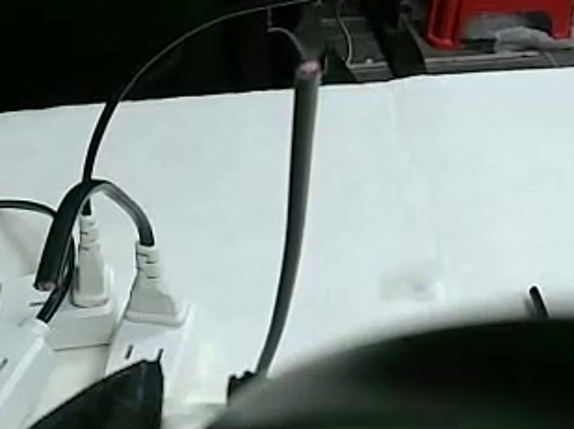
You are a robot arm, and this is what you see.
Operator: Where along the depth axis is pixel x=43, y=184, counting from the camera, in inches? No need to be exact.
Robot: 17 in or so.
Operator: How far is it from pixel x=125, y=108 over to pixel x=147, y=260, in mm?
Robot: Roughly 181 mm in a straight line.
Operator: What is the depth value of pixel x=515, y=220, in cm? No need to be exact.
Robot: Around 39 cm.
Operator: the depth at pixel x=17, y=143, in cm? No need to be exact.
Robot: It's about 45 cm away.
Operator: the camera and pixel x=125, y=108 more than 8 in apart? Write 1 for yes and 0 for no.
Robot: 1
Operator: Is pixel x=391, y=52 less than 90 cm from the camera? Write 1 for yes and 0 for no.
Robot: 0
